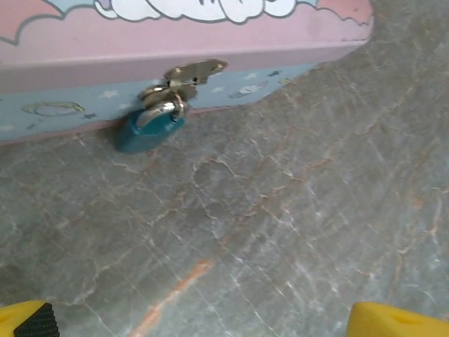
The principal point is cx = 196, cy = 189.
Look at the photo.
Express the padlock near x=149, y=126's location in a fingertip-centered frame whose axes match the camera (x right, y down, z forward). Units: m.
(-0.020, -0.060, 0.047)
